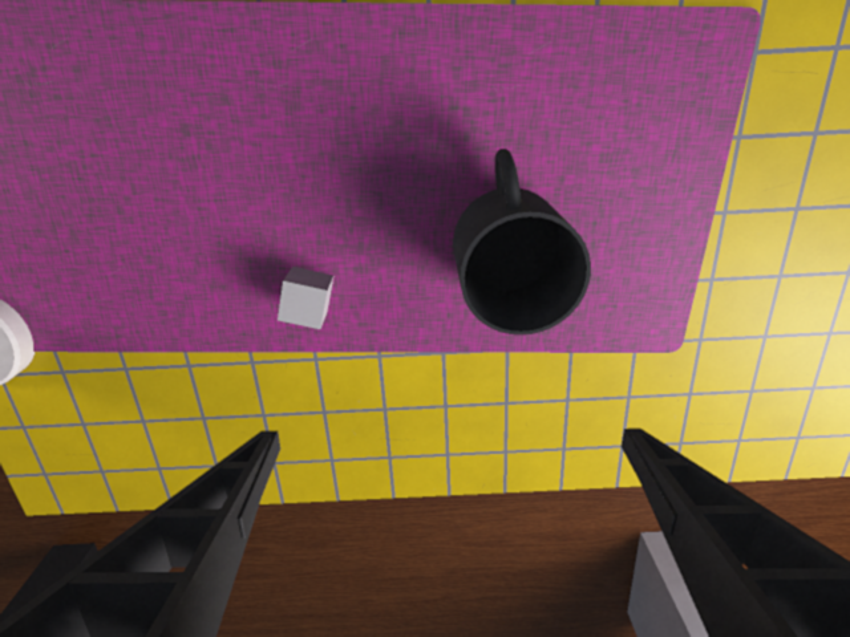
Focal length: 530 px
Determine whether the block is within 19 centimeters of the end-effector fingertips. (Y/N)
N
Along the tool's pointing axis, how far past the tip is the mug, in cm? Tell me briefly.
Looks like 31.7 centimeters.
tool tip to pixel (347, 410), distance please
Give it in cm. Answer in a sentence.
It measures 39.6 centimeters.
